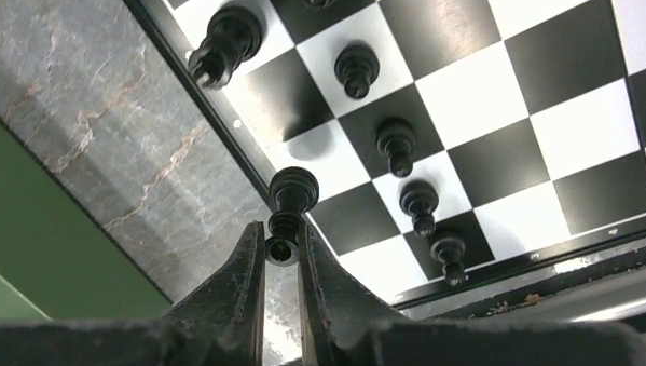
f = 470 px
### which one closer to camera, the small black chess pawn at pixel [291, 191] or the spot at pixel [91, 226]?
The small black chess pawn at pixel [291, 191].

### Would you say the spot at pixel [488, 241] is behind the flat black-and-white checkered chessboard at pixel [524, 82], depth-wise, from the camera's view?
Yes.

### How much more distant than the spot at pixel [358, 67] is the spot at pixel [448, 258]? Measure in m.
0.042 meters.

